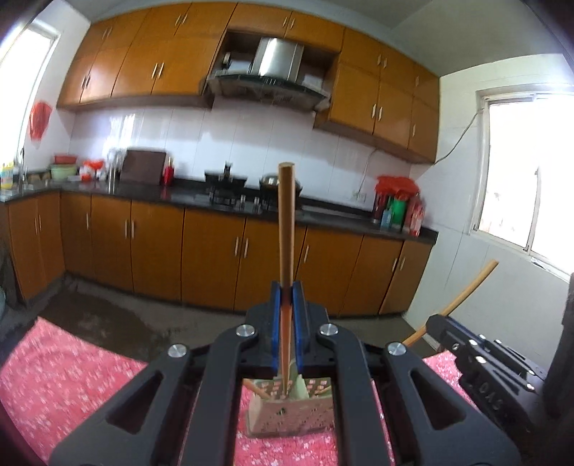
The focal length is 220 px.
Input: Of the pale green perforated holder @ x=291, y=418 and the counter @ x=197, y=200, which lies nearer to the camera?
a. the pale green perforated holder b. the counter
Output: a
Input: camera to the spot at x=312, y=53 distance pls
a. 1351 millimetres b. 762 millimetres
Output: a
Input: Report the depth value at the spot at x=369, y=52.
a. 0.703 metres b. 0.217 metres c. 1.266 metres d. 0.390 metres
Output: c
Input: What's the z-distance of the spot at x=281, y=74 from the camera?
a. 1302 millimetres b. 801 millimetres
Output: a
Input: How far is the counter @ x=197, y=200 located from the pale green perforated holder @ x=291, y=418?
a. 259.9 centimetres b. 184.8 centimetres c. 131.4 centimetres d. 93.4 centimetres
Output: c
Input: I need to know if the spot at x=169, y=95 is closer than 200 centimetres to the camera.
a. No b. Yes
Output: b
